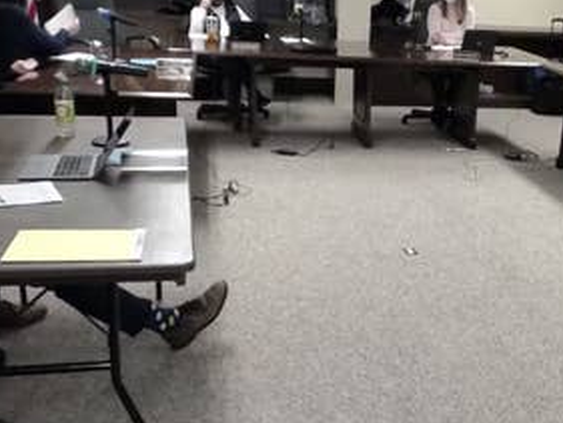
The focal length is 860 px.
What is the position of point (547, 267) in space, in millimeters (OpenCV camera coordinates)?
(1227, 258, 3837)

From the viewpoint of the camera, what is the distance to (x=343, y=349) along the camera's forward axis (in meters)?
3.03

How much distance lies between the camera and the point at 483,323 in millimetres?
3241

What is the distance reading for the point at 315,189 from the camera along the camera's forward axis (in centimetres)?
508

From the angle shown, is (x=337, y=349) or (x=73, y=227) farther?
(x=337, y=349)

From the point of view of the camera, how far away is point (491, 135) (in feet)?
22.1

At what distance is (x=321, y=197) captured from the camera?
4921 mm

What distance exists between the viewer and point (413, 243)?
4.15m

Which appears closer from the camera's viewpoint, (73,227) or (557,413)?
(73,227)

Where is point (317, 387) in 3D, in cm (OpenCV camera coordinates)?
(12, 57, 276)

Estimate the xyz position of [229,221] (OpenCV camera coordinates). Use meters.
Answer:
(-0.26, 0.05, 4.45)

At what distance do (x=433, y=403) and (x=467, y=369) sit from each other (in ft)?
0.92

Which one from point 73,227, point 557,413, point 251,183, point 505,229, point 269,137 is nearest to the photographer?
point 73,227

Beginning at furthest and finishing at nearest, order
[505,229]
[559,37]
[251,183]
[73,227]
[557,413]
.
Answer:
[559,37], [251,183], [505,229], [557,413], [73,227]

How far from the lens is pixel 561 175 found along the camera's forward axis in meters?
5.50

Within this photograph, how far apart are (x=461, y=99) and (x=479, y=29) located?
2.51m

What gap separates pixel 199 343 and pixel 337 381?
0.55 metres

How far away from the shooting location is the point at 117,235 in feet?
6.76

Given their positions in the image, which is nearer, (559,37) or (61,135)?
(61,135)

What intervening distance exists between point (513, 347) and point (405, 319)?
44cm

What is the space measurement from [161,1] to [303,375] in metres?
6.23

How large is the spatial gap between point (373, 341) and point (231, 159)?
2.85 m

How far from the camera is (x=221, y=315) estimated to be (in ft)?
10.9
